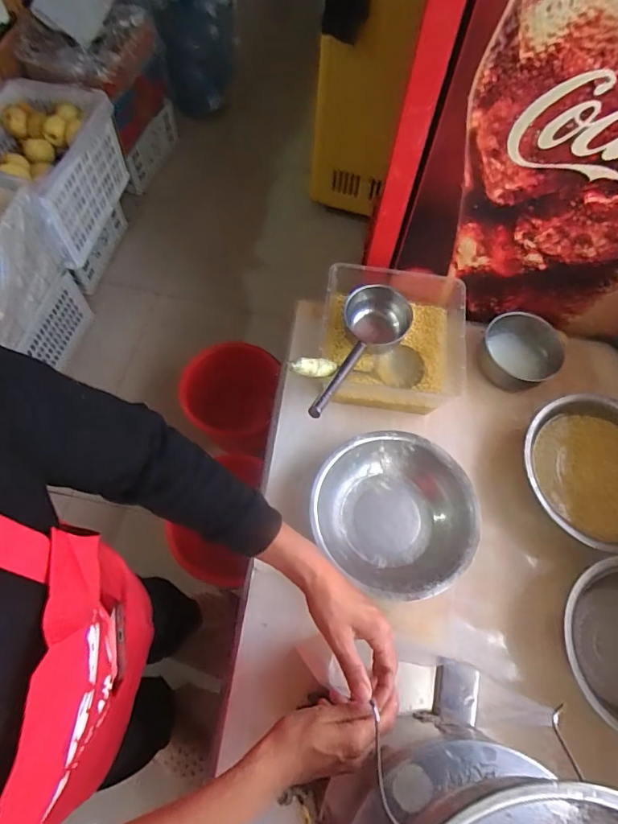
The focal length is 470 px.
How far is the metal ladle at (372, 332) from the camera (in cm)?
95.6
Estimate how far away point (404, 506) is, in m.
0.884
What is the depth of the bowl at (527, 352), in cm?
109.2
